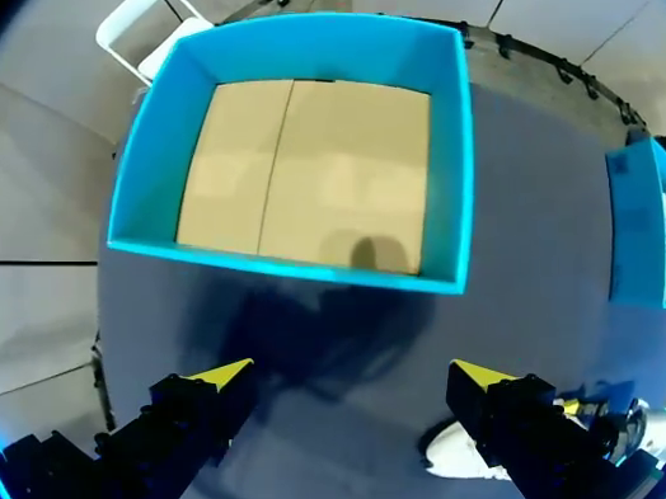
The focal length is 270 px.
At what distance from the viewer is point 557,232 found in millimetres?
317

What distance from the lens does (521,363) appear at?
0.311 m

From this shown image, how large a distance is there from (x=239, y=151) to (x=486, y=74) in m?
1.528

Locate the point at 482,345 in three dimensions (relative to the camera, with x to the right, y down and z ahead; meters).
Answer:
(0.210, 0.136, 0.320)

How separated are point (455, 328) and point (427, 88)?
35.0 cm

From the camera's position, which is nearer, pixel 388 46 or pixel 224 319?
pixel 388 46

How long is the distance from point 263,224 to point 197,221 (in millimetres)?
109

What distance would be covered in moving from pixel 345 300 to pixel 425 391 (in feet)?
0.577

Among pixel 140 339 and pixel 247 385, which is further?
pixel 140 339

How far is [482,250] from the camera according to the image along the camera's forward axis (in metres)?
0.329

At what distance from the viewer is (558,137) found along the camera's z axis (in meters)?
0.323

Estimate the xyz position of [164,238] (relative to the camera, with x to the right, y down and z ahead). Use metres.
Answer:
(-0.247, -0.019, 0.339)

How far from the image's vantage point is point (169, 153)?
1.035 ft

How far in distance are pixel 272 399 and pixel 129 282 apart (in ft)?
1.057

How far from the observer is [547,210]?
1.052 ft

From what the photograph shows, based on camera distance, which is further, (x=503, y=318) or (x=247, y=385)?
(x=503, y=318)

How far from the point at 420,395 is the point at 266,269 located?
28.1 cm

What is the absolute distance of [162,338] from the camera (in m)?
0.366

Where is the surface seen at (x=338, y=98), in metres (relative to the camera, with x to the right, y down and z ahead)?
(0.005, -0.224, 0.355)

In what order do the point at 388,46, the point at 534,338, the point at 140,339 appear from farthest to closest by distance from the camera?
the point at 140,339 → the point at 534,338 → the point at 388,46

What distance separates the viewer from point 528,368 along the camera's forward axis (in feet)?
1.014

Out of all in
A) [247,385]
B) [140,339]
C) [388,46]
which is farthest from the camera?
[140,339]

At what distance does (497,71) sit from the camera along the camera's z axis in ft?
3.649
